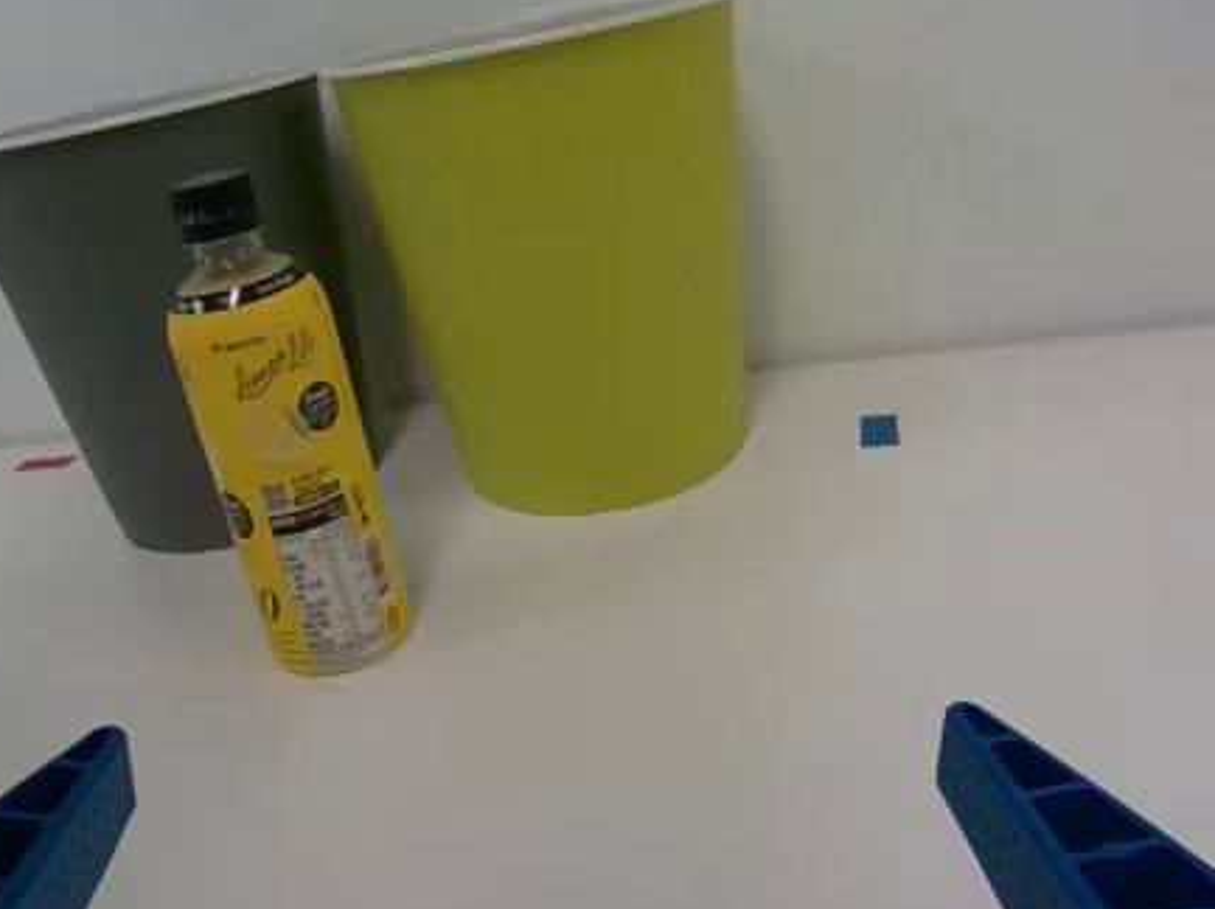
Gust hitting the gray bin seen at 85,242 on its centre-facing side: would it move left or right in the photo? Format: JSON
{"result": "left"}

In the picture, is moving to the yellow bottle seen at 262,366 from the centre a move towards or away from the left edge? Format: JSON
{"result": "towards"}

